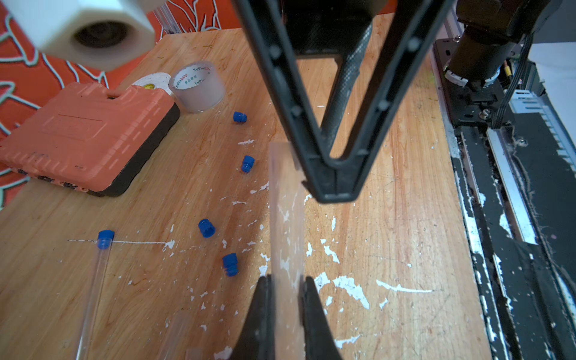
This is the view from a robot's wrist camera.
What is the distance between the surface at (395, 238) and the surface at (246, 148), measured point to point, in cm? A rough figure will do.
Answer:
24
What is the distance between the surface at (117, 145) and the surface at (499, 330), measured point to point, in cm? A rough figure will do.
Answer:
49
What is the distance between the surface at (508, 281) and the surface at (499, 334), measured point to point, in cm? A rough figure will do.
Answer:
5
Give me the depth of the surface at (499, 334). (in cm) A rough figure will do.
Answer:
17
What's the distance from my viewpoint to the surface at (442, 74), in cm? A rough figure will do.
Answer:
33
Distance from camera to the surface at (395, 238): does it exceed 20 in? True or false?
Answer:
False
